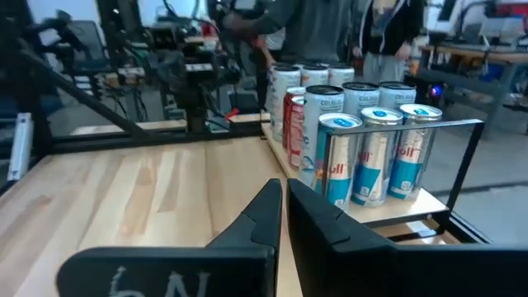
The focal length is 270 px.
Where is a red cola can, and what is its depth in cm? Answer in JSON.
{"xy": [292, 134], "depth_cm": 45.8}
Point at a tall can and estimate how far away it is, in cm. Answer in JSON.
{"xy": [413, 152], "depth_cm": 35.9}
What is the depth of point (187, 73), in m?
0.52
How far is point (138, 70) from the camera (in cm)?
49.8
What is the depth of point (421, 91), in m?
3.30
